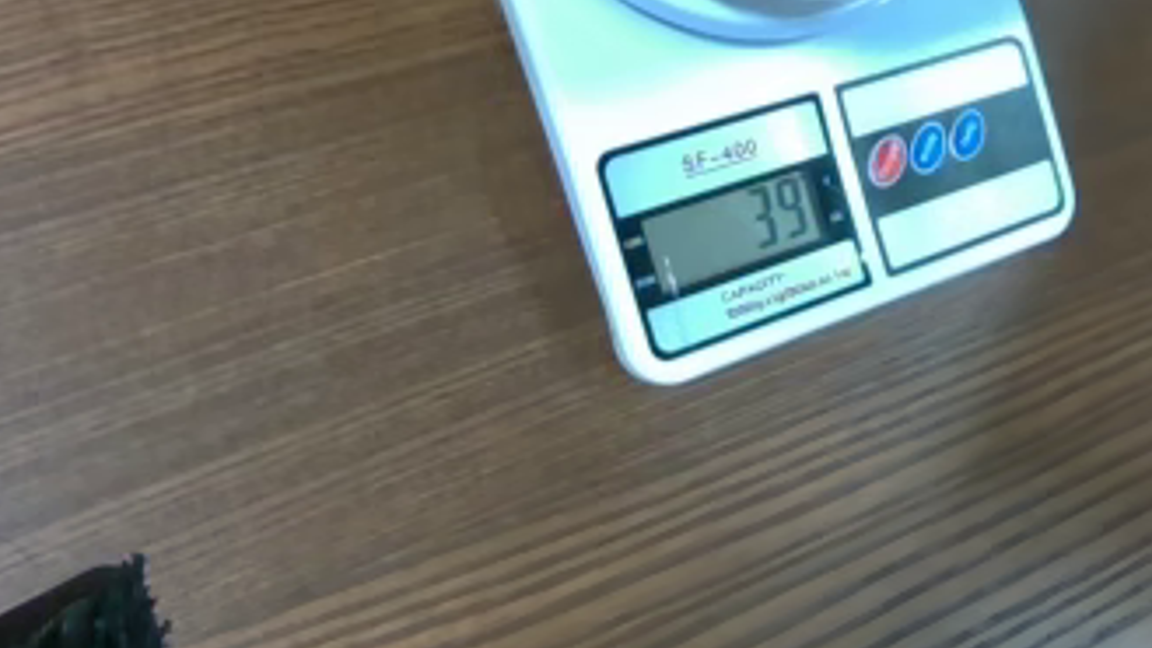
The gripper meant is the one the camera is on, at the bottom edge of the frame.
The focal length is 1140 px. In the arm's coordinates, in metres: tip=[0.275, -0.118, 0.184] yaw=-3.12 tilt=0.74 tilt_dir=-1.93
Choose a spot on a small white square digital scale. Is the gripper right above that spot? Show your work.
Small white square digital scale: pixel (807, 173)
Going straight down, the gripper lands at: (446, 533)
Offset right in the picture: about 0.088 m
Offset up in the picture: about 0.096 m
Picture right, in the arm's axes = (cos(yaw), sin(yaw)) = (cos(-3.12), sin(-3.12)) = (-1.000, -0.022)
Picture up, in the arm's axes = (-sin(yaw), cos(yaw)) = (0.022, -1.000)
Move = offset right * picture right + offset up * picture up = 0.088 * (-1.000, -0.022) + 0.096 * (0.022, -1.000) = (-0.086, -0.098) m
Goal = tip + move = (0.275, -0.118) + (-0.086, -0.098) = (0.189, -0.216) m
Distance to move = sqrt((-0.086)^2 + (-0.098)^2) = 0.130 m
Lined up (within 0.02 m)? 0.130 >= 0.02, so no
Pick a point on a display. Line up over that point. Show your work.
Display: pixel (754, 225)
Going straight down, the gripper lands at: (446, 533)
Offset right in the picture: about 0.073 m
Offset up in the picture: about 0.080 m
Picture right, in the arm's axes = (cos(yaw), sin(yaw)) = (cos(-3.12), sin(-3.12)) = (-1.000, -0.022)
Picture up, in the arm's axes = (-sin(yaw), cos(yaw)) = (0.022, -1.000)
Move = offset right * picture right + offset up * picture up = 0.073 * (-1.000, -0.022) + 0.080 * (0.022, -1.000) = (-0.071, -0.082) m
Goal = tip + move = (0.275, -0.118) + (-0.071, -0.082) = (0.204, -0.200) m
Distance to move = sqrt((-0.071)^2 + (-0.082)^2) = 0.108 m
Lined up before moving (within 0.02 m)? 0.108 >= 0.02, so no
